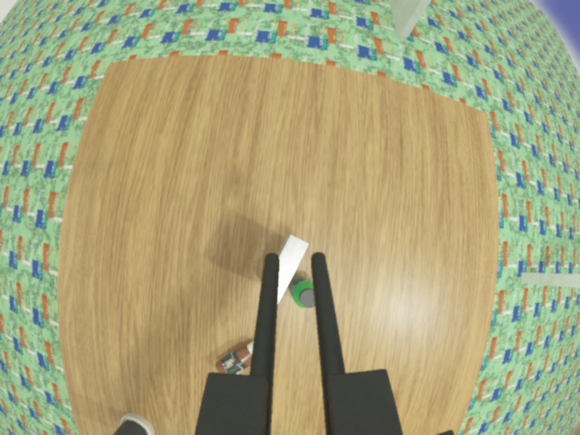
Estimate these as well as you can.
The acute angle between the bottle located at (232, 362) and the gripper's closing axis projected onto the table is 36°.
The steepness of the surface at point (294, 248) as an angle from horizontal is 0°.
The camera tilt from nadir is 8°.
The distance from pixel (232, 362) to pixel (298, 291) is 19.4 centimetres.
